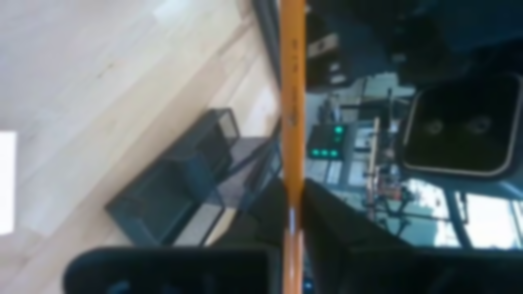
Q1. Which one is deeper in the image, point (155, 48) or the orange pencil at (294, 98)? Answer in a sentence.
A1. From the camera's viewpoint, the farther of the orange pencil at (294, 98) and point (155, 48) is point (155, 48).

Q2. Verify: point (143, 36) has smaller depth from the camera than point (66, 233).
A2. no

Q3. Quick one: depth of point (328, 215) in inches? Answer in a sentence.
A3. The range from the camera to point (328, 215) is 3 inches.

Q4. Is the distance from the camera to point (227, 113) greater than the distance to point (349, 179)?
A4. no

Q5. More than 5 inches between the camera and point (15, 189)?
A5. yes

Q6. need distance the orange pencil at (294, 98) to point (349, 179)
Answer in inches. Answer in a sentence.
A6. The orange pencil at (294, 98) and point (349, 179) are 143 inches apart.

